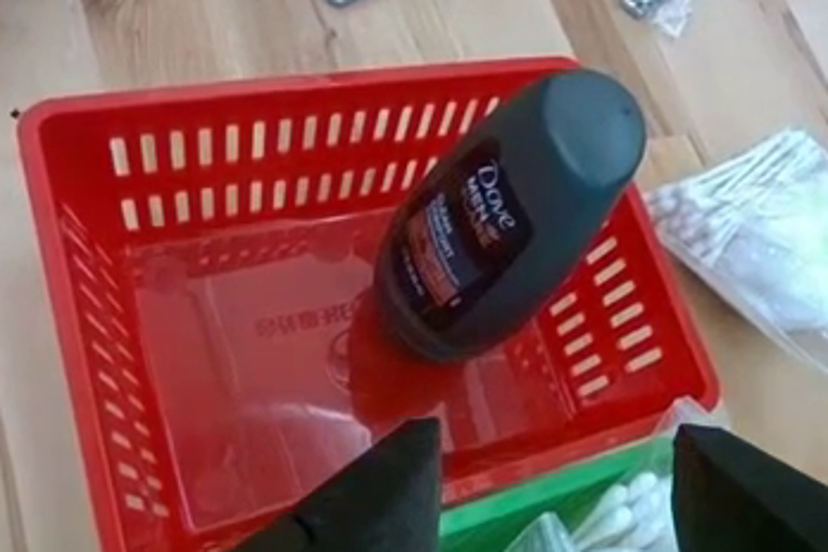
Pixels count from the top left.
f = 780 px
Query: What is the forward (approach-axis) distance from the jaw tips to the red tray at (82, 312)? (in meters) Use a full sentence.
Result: For the fingertips to be even with the red tray at (82, 312), the arm must advance 0.060 meters.
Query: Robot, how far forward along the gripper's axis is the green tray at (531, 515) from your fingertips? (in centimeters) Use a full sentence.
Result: The fingertips would draw even with the green tray at (531, 515) after a forward move of 5.9 centimeters.
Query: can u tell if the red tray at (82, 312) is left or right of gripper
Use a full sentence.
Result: For alignment with the red tray at (82, 312), the direction of travel is left.
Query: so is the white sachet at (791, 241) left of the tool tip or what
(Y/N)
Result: N.
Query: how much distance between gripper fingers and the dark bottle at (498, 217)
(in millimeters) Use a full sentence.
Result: The distance from the fingertips to the dark bottle at (498, 217) is 73 millimeters.
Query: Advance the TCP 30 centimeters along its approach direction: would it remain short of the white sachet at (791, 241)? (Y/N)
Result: N.
